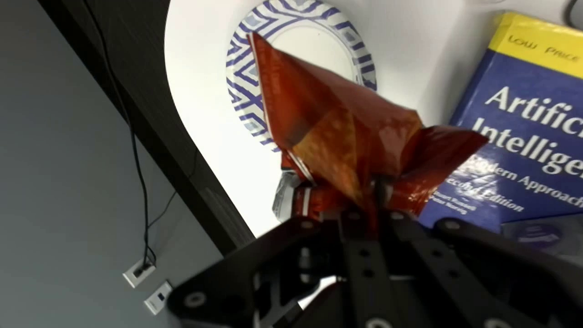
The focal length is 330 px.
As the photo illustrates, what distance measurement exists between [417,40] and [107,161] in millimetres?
1473

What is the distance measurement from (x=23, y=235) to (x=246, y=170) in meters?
1.115

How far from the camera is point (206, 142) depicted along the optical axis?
43.4cm

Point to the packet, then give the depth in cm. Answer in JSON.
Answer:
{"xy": [337, 123], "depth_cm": 14.8}

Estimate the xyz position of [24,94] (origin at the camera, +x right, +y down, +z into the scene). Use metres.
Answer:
(-1.048, -0.272, 1.300)

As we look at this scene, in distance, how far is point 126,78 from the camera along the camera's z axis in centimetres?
161.4

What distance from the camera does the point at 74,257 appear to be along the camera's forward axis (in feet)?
3.906

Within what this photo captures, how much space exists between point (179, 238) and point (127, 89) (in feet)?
2.544

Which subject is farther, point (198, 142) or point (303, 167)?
point (198, 142)

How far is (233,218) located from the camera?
1705 mm

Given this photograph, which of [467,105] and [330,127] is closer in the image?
[330,127]

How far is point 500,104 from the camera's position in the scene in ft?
0.763

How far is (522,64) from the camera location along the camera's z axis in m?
0.217

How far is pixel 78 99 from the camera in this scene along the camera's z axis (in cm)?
145.5

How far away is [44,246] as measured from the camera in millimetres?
1143

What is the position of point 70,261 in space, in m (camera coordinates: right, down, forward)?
(-0.787, 0.340, 1.178)

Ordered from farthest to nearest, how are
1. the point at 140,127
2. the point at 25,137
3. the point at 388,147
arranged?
the point at 140,127
the point at 25,137
the point at 388,147

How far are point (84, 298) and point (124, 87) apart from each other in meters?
0.977
